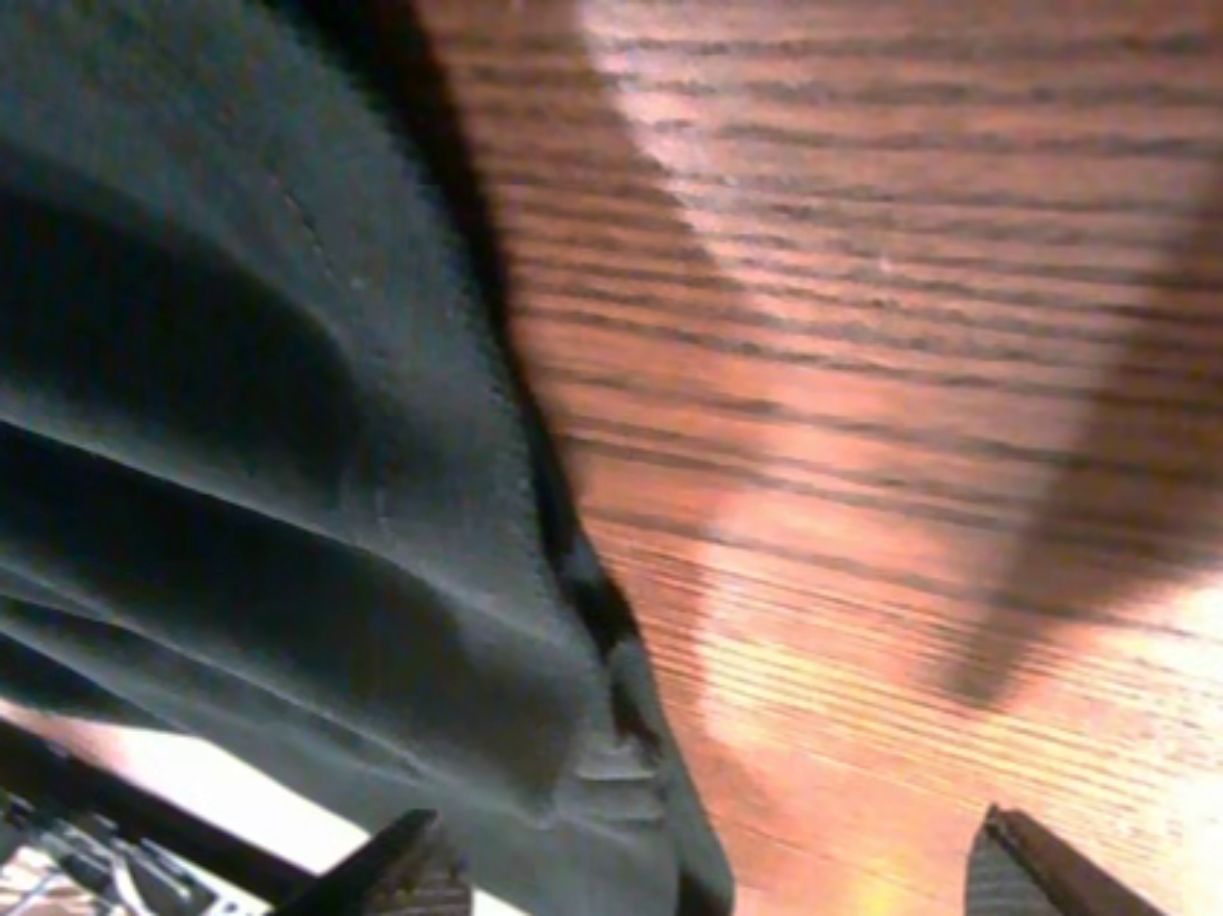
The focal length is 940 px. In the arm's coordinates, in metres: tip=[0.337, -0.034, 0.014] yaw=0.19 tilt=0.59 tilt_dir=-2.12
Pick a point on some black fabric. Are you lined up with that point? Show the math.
Black fabric: at (47, 356)
Spot straight below the gripper: (800, 664)
Offset right in the image: about -0.080 m
Offset up in the image: about 0.032 m
Image right, in the arm's axes = (cos(yaw), sin(yaw)) = (cos(0.19), sin(0.19)) = (0.982, 0.189)
Image up, in the arm's axes = (-sin(yaw), cos(yaw)) = (-0.189, 0.982)
Move = offset right * image right + offset up * image up = -0.080 * (0.982, 0.189) + 0.032 * (-0.189, 0.982) = (-0.085, 0.016) m
New position = tip + move = (0.337, -0.034) + (-0.085, 0.016) = (0.252, -0.018) m
Distance to move = sqrt((-0.085)^2 + 0.016^2) = 0.086 m
Lined up (within 0.02 m)? 0.086 >= 0.02, so no
